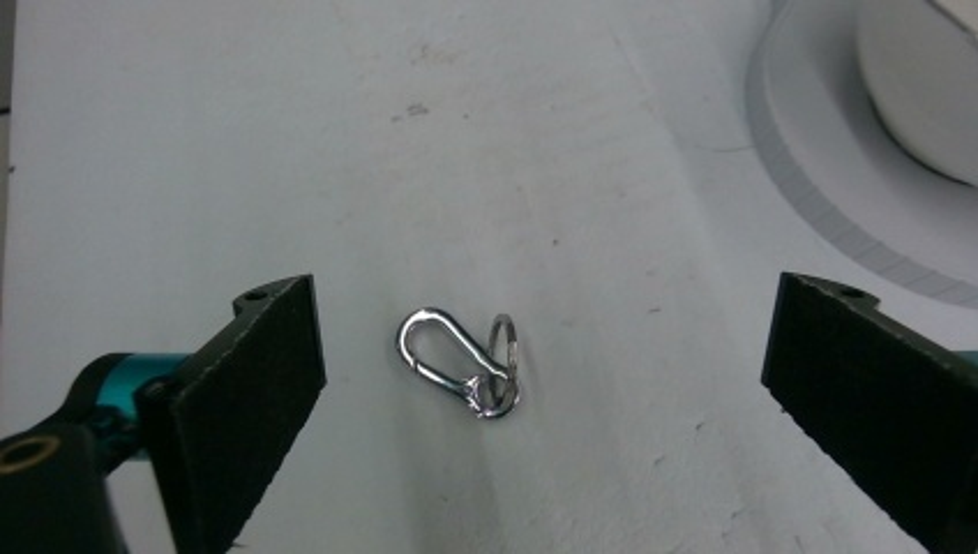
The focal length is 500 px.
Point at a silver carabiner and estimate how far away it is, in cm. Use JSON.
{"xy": [487, 391], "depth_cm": 16.9}
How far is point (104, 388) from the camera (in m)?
0.071
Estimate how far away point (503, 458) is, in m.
0.162
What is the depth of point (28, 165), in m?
0.197
